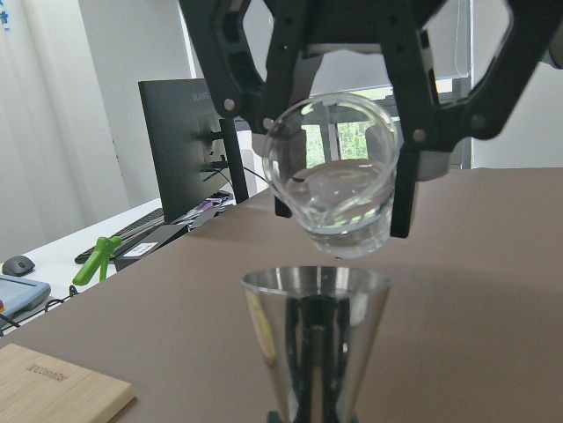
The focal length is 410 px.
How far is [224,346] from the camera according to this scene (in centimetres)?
50.9

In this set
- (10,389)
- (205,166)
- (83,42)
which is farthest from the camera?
(83,42)

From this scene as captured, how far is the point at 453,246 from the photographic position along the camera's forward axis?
2.264 feet

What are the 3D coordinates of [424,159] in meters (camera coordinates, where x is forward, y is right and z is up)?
(0.160, 0.056, 0.021)

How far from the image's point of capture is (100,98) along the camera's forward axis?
2246 mm

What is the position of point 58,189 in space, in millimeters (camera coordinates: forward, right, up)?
(2508, -1371, 146)

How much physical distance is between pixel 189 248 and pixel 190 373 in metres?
0.41

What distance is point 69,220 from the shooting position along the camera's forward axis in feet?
8.44

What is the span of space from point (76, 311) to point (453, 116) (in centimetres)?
66.6

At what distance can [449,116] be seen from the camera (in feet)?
0.51

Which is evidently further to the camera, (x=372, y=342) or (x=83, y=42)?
(x=83, y=42)

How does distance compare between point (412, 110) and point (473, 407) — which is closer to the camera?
point (412, 110)

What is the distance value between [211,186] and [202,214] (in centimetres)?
13.2

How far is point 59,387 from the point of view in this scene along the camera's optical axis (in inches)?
17.69

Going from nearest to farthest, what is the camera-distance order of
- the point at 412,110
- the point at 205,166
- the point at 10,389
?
the point at 412,110, the point at 10,389, the point at 205,166

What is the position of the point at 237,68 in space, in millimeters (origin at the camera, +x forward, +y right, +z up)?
(180, -19, 64)

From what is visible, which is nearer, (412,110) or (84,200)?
(412,110)

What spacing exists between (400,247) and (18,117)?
2.50 meters

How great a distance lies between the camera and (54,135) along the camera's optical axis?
2411 millimetres

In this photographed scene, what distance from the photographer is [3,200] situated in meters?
2.46

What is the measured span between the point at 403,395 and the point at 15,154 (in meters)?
2.79

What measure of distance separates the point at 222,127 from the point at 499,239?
751 mm

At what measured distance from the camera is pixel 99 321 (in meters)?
0.61
